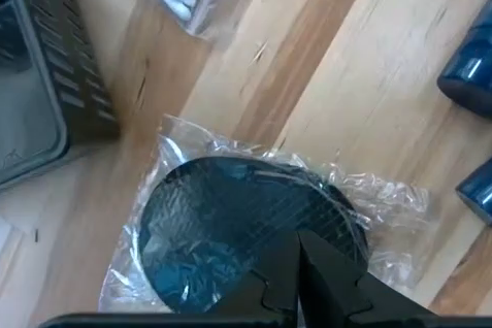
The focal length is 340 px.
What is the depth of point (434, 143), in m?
0.131
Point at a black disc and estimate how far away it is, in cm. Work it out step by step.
Location: (230, 201)
Edge pixels: (141, 251), (345, 197)
Apparent span = sqrt((345 - 141)^2 + (251 - 197)^2) = 211 px
Real span: about 9.3 cm
Distance from the camera = focal length * real span / apparent span = 340 * 9.3 / 211 = 15.0 cm
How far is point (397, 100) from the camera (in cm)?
13.3
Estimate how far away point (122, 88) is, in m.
0.154
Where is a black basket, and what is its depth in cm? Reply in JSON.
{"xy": [21, 104], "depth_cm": 16.4}
